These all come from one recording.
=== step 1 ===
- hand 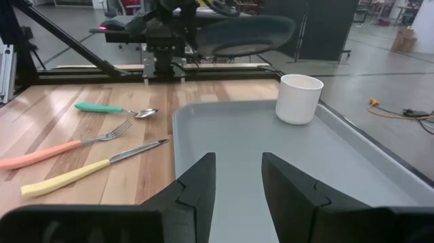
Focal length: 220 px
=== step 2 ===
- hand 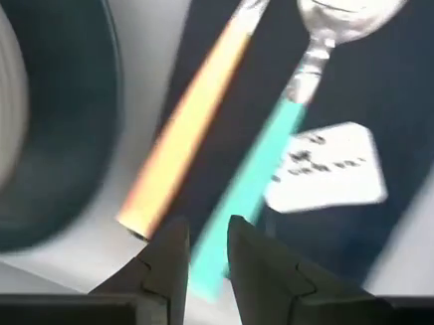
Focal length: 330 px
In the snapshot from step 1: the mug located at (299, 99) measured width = 0.080m.
